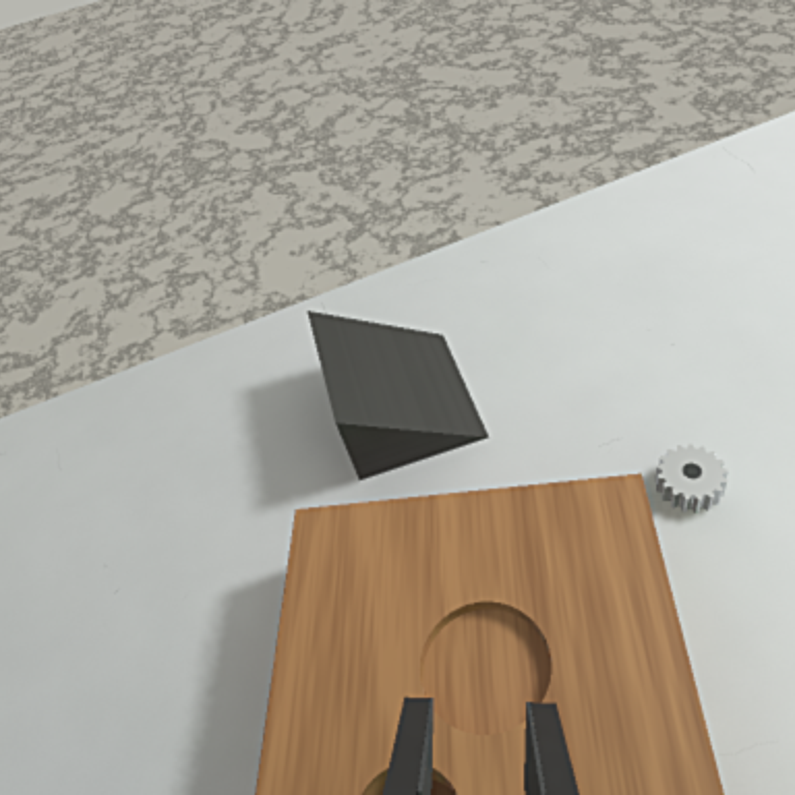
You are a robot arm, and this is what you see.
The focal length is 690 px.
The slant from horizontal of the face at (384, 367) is 34°.
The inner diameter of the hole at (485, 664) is 3.6 cm.
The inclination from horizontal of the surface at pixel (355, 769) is 0°.
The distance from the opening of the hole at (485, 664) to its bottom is 0.5 cm.
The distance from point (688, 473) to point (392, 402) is 11.4 cm.
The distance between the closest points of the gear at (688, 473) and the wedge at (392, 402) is 6.6 cm.
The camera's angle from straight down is 43°.
